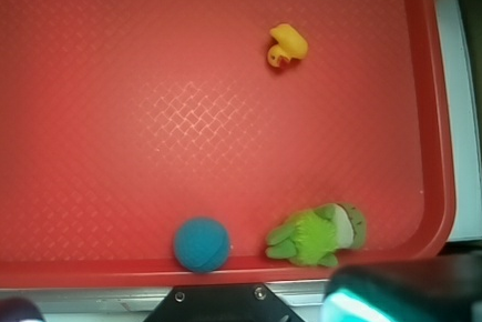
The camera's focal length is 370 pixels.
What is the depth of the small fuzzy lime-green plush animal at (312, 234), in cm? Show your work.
True span ≈ 7.1 cm
Edges: (268, 234), (366, 234)
Span in the image = 366 - 268 = 98 px
Depth = focal length × true span / span in the image = 370 × 7.1 / 98 = 26.8 cm
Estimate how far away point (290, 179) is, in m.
0.293
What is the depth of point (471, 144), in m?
0.300
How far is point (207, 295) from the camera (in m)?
0.270
